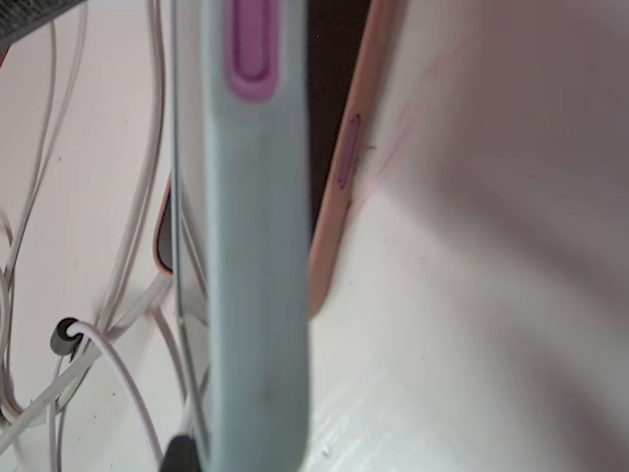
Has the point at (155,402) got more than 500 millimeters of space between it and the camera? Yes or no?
no
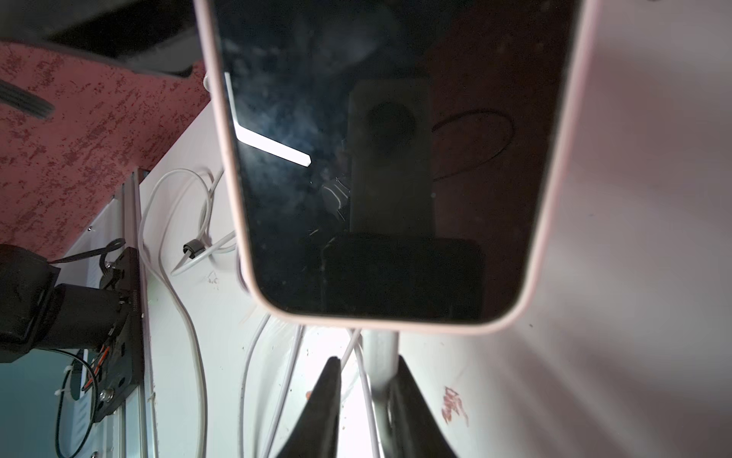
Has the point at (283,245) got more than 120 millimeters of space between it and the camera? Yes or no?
no
